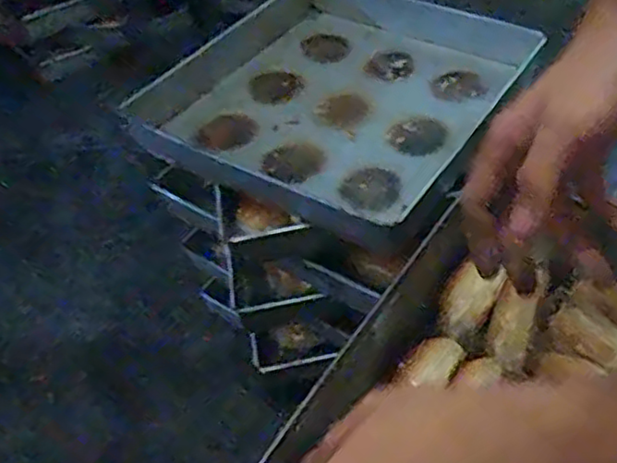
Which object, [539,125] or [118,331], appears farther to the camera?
[118,331]

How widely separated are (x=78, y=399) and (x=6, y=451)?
9.0cm

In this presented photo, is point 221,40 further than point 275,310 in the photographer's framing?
Yes

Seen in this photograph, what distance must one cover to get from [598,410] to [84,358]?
0.656 m

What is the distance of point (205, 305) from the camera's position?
3.193 ft

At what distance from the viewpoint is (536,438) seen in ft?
1.485

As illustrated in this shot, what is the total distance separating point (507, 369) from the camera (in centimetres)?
48.1

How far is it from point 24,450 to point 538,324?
64.8 centimetres

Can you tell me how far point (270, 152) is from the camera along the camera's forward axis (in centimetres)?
85.6

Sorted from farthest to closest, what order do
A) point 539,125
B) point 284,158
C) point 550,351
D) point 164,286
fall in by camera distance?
1. point 164,286
2. point 284,158
3. point 550,351
4. point 539,125

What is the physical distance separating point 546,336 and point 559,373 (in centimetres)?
2.9

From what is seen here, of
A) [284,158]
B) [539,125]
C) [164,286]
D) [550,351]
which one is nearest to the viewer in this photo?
[539,125]

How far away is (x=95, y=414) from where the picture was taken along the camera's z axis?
0.909 metres

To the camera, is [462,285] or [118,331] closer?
[462,285]

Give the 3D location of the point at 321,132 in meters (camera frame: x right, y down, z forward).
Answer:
(0.021, -0.132, 0.878)

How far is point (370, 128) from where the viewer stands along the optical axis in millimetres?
855

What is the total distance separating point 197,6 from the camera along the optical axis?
1484 millimetres

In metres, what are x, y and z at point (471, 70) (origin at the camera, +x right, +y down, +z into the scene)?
(0.237, -0.233, 0.915)

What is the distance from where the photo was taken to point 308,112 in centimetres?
91.0

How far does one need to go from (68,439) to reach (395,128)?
1.834 ft

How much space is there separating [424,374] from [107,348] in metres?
0.542

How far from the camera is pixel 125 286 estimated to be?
2.997 ft

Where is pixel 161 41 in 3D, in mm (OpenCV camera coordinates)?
(-324, -435, 1546)
